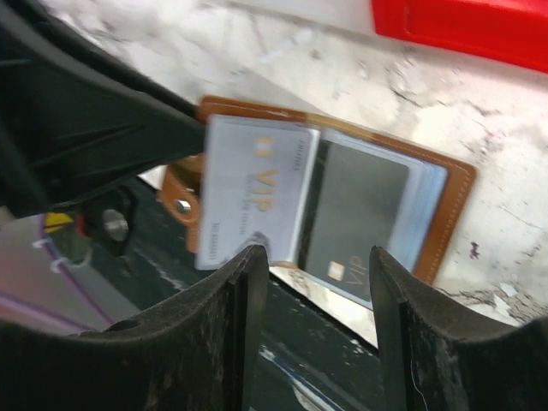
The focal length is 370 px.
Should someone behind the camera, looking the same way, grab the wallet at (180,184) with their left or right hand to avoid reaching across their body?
left

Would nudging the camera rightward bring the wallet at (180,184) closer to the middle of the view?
no

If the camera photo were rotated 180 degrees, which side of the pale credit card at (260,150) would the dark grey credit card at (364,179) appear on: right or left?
left

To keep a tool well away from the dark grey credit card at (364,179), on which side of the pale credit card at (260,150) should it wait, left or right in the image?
left

